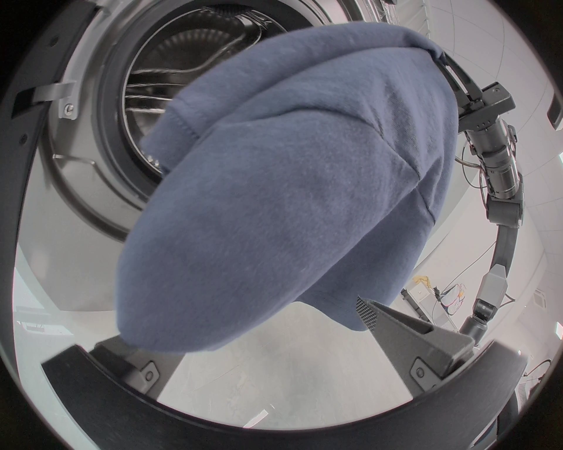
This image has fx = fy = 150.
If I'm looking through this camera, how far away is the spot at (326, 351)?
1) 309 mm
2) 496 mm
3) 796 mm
2
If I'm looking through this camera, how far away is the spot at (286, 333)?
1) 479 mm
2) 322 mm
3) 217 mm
1
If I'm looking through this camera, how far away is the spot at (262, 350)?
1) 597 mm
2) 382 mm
2
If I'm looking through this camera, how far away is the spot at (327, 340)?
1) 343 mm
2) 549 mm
2
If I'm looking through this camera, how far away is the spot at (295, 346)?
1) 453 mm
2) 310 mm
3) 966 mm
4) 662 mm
1
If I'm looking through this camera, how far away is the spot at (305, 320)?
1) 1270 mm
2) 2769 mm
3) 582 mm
3
